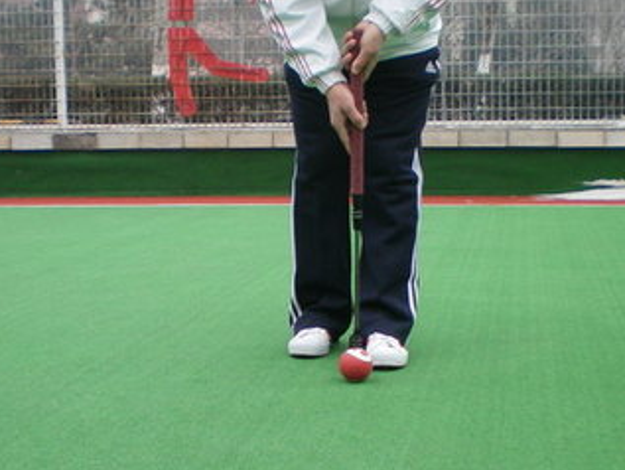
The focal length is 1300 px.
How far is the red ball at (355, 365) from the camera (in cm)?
293.0
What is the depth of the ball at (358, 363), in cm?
293.0
